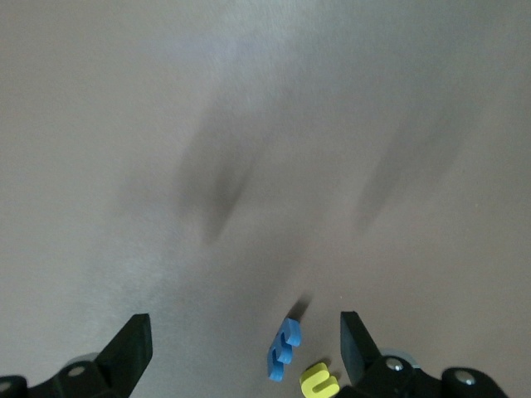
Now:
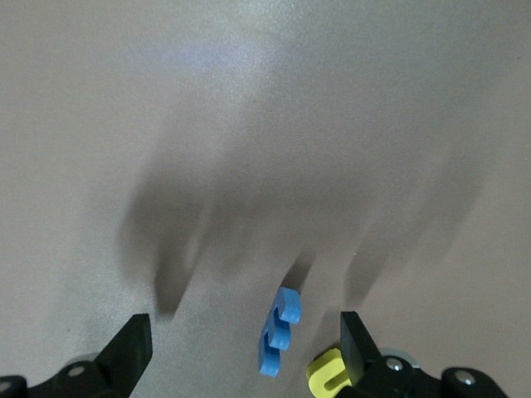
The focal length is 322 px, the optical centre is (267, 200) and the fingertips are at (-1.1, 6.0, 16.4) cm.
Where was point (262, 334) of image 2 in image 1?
[270, 349]
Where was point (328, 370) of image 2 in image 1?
[316, 378]
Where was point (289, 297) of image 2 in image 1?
[292, 326]
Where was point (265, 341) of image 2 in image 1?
[274, 356]
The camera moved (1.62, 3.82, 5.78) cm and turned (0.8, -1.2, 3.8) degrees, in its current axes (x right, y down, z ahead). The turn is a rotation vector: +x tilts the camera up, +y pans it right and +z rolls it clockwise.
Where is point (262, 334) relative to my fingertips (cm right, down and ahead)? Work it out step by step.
Match in image 1: (270, 349)
Lens distortion: small
With the camera's turn undone = (270, 349) rotated by (-0.8, 1.2, -3.8) degrees = (287, 354)
Disparity in x = 287 - 262 = 25 px
Pixels from centre = 287 - 267 = 20 px
Depth = (focal length * move right - pixels from centre * move ahead) / disparity = (322 * 1.62 - 20 * 5.78) / 25 = (521.64 - 115.6) / 25 = 406.04 / 25 = 16.2 cm
Right of the camera = (x - centre x) * depth / focal length = (262 - 267) * 16.2 / 322 = -0.3 cm
Down from the camera = (y - centre y) * depth / focal length = (334 - 200) * 16.2 / 322 = 6.7 cm
Offset = (right, down, depth) - fingertips = (-0.3, 6.7, 16.2) - (-1.1, 6.0, 16.4) = (0.8, 0.7, -0.2) cm
Between the fingers? yes
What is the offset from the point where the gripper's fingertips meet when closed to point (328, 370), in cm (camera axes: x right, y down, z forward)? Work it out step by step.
Match in image 1: (316, 378)
Lens distortion: small
With the camera's turn undone = (316, 378) rotated by (-0.8, 1.2, -3.8) degrees = (335, 381)
Disparity in y = 381 - 370 = 11 px
Pixels from centre = 381 - 200 = 181 px
Depth = (focal length * move down - pixels from centre * move ahead) / disparity = (322 * 3.82 - 181 * 5.78) / 11 = (1230.04 - 1046.18) / 11 = 183.86 / 11 = 16.7 cm
Right of the camera = (x - centre x) * depth / focal length = (328 - 267) * 16.7 / 322 = 3.2 cm
Down from the camera = (y - centre y) * depth / focal length = (370 - 200) * 16.7 / 322 = 8.8 cm
Offset = (right, down, depth) - fingertips = (3.2, 8.8, 16.7) - (-1.1, 6.0, 16.4) = (4.3, 2.8, 0.3) cm
Between the fingers? no
